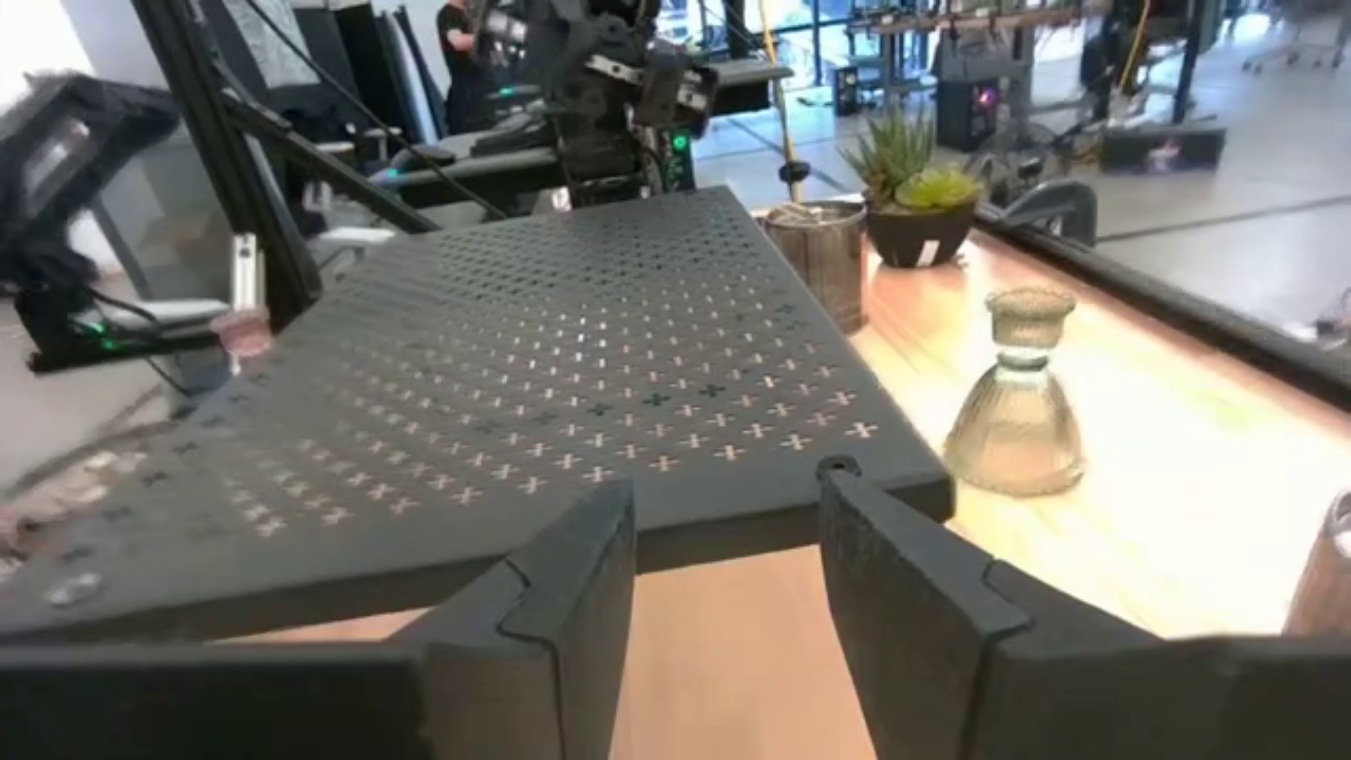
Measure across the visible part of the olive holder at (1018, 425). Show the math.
Actual size ≈ 10.2 cm
Opposite edges: (1014, 288), (1014, 495)
Size in pixels = 495 - 288 = 207 px
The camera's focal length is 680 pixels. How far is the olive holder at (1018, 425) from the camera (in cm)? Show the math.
Distance from the camera = focal length · actual size / size in pixels = 680 · 10.2 / 207 = 33.5 cm
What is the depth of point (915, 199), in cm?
61.2
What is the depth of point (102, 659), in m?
0.035
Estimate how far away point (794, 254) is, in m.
0.502
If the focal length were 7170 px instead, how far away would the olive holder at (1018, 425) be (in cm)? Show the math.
Distance from the camera = focal length · actual size / size in pixels = 7170 · 10.2 / 207 = 353.3 cm
